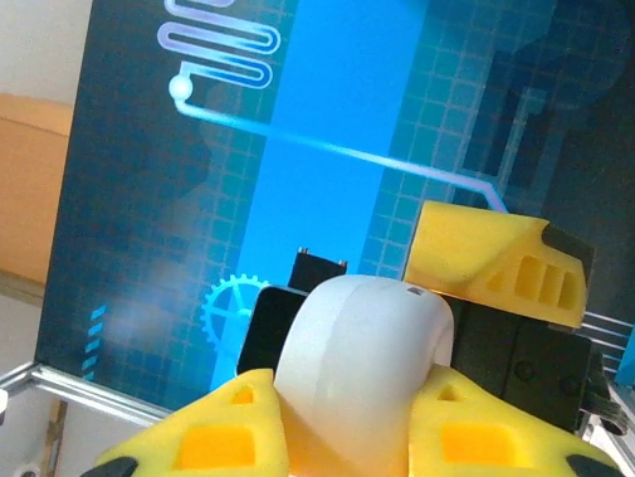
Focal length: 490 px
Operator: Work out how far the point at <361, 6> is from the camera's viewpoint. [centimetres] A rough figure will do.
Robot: 72 centimetres
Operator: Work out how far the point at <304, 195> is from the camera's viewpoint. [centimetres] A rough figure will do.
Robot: 78 centimetres
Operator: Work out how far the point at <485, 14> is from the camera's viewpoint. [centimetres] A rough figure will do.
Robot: 68 centimetres
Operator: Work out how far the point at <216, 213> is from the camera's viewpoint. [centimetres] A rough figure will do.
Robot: 81 centimetres
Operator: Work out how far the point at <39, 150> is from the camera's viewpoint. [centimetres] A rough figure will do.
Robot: 182 centimetres
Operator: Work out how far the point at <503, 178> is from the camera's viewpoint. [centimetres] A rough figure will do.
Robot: 71 centimetres
